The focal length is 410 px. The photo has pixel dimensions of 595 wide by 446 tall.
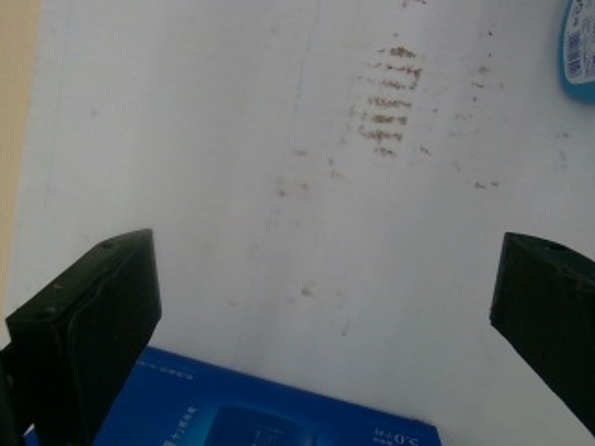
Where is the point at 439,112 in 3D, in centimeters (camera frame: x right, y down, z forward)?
(9.6, -7.5, 27.5)

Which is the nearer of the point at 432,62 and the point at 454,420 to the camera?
the point at 432,62

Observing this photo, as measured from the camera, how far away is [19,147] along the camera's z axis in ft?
1.086

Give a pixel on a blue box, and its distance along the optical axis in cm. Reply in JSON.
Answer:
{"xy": [263, 413], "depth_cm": 27.7}

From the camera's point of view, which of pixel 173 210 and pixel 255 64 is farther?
pixel 173 210

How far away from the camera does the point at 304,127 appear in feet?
0.937

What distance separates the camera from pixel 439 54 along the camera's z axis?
0.884ft

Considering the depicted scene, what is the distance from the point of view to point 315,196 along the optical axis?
29.2 centimetres

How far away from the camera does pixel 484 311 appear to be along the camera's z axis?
294 mm

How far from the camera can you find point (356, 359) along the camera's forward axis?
1.013ft

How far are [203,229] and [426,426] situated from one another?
0.225 meters

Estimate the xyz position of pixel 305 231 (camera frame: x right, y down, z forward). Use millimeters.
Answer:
(6, 6, 297)

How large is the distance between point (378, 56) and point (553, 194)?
0.150 meters

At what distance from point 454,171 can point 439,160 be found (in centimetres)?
1.3

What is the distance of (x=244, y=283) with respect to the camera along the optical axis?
30.8cm

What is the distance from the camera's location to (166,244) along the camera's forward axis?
1.016ft

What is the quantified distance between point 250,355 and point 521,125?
25.6 centimetres

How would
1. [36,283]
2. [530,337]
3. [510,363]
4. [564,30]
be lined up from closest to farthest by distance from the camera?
1. [530,337]
2. [564,30]
3. [510,363]
4. [36,283]
